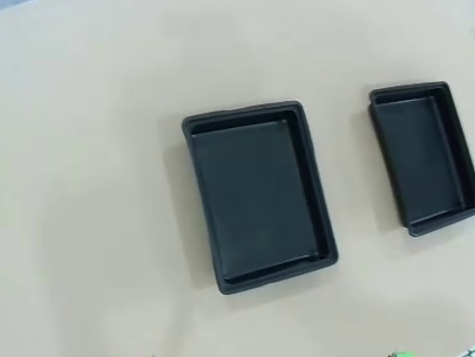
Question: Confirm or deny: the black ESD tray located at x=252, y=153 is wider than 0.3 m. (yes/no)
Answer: No.

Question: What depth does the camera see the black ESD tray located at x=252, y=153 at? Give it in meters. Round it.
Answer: Roughly 0.47 m.

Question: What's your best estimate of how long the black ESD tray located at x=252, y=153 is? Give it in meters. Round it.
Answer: Roughly 0.19 m.

